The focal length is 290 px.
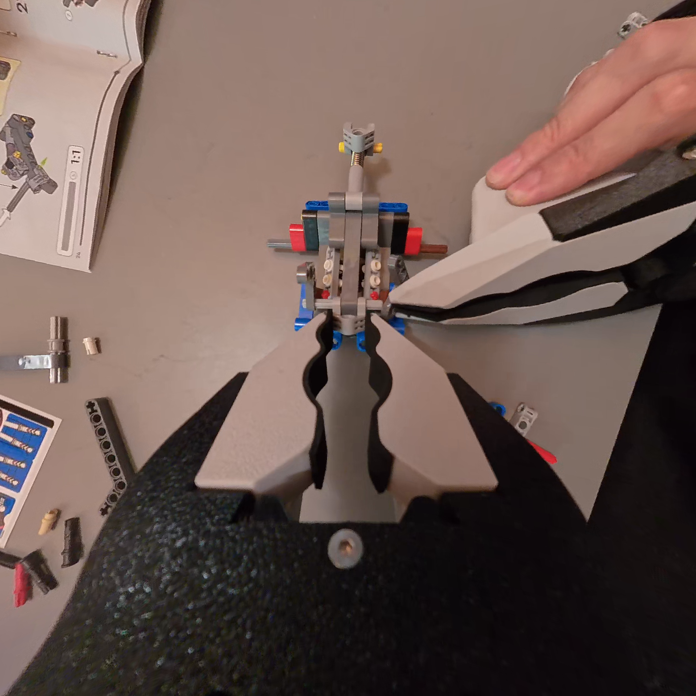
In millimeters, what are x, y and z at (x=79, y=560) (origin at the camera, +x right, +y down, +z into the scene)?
(-155, 123, 169)

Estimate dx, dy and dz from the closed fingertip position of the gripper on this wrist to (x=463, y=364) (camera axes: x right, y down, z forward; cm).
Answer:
(6.9, 2.4, 2.3)

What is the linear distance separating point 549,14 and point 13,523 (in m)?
0.450

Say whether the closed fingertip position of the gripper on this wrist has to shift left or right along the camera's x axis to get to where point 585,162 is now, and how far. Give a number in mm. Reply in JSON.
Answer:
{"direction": "right", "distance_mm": 82}

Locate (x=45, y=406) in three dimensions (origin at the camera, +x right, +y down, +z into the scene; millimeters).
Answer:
(-179, 35, 173)

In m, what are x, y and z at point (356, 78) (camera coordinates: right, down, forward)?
(0.005, -0.170, 0.184)

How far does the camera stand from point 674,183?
8.1cm

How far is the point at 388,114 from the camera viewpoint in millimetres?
183

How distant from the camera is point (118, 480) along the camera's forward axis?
0.539 feet

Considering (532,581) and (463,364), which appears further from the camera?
(463,364)

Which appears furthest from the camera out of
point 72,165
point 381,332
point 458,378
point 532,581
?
point 72,165

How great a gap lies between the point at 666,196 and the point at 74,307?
27.3 cm

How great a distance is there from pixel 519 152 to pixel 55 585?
0.322m

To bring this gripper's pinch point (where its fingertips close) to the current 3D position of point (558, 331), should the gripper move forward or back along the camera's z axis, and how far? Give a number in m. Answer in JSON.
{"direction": "forward", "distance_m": 0.024}

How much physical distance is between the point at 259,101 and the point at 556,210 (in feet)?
0.610

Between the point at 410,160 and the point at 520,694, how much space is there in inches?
8.54

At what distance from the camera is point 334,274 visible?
0.146 m

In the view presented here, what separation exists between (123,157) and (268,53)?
0.112 metres

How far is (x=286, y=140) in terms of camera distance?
182mm

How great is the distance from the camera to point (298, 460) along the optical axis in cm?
6.9

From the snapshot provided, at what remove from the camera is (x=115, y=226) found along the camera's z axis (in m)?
0.179

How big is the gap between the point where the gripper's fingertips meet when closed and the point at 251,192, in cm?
10.5

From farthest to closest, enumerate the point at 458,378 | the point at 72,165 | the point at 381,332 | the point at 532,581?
the point at 72,165 > the point at 381,332 > the point at 458,378 > the point at 532,581

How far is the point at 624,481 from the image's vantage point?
17.0 cm

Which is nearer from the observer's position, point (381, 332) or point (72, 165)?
point (381, 332)

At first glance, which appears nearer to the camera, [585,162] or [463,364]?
[585,162]

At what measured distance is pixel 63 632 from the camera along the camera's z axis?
0.044 metres
